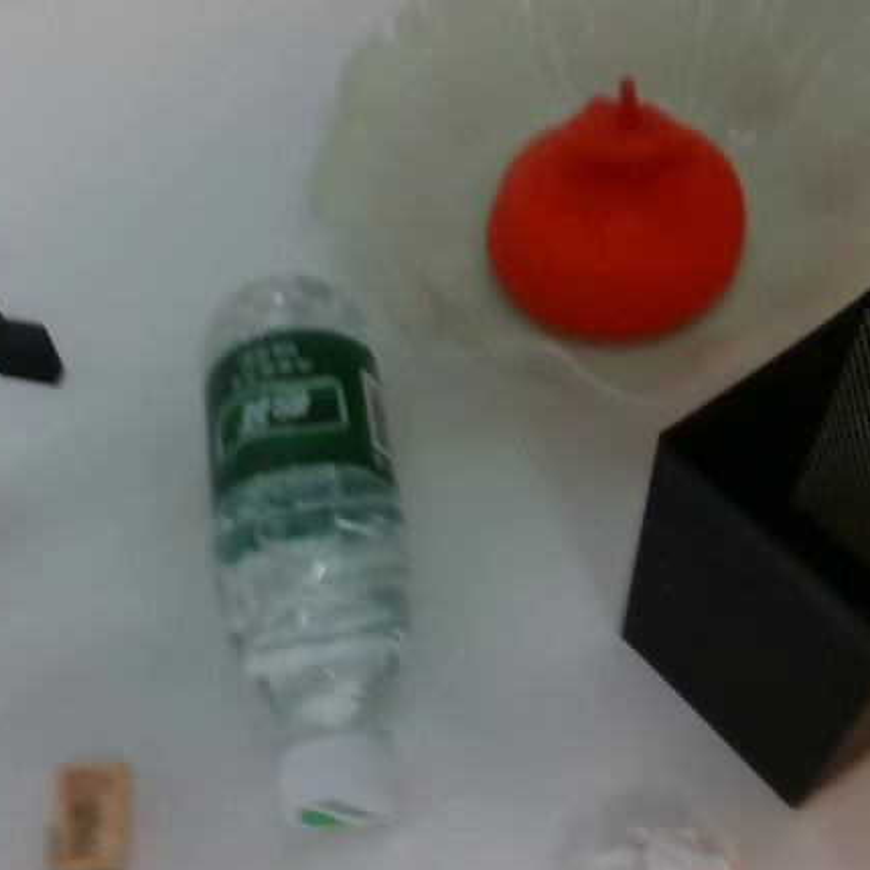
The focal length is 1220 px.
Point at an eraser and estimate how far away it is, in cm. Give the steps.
Position in the image: (88, 816)
Endpoints: (51, 820), (132, 820)
Apparent size = 132 - 51 = 81 px
Physical size ≈ 2.5 cm
Distance = focal length × physical size / apparent size = 1220 × 2.5 / 81 = 37.7 cm
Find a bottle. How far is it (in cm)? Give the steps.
Position in the image: (303, 528)
Endpoints: (215, 561), (407, 544)
Apparent size = √((407 - 215)² + (561 - 544)²) = 193 px
Physical size ≈ 5.8 cm
Distance = focal length × physical size / apparent size = 1220 × 5.8 / 193 = 36.7 cm
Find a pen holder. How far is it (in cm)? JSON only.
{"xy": [777, 587], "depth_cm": 28.1}
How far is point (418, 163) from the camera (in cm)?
47.7
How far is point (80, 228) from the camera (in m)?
0.520
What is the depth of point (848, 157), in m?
0.442
